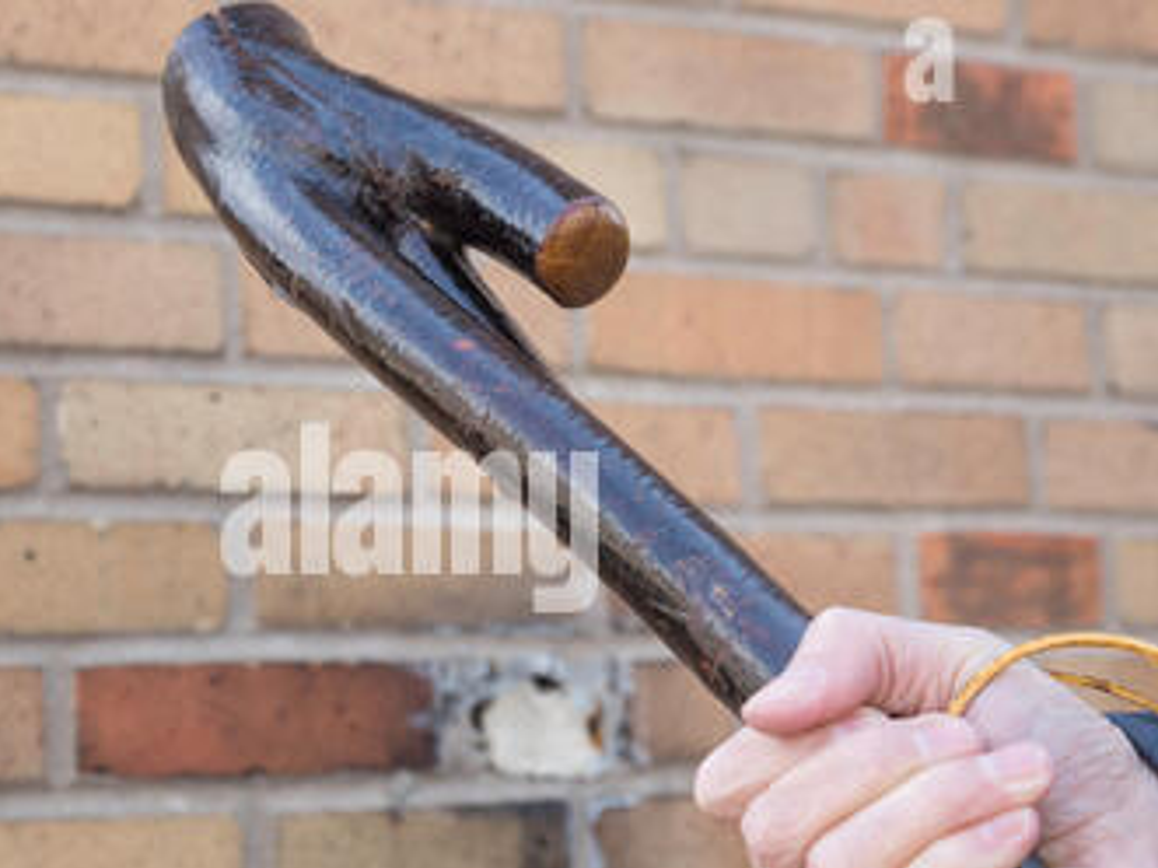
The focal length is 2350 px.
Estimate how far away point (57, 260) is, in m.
1.338
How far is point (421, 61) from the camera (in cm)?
140.9
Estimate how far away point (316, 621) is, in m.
1.361
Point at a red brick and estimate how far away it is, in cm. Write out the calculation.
Location: (250, 719)
Opposite edges: (78, 722), (421, 719)
Size in pixels = √((421 - 78)² + (722 - 719)²) = 343 px
Actual size ≈ 19.6 cm
Depth = focal length · actual size / size in pixels = 2350 · 19.6 / 343 = 134.3 cm
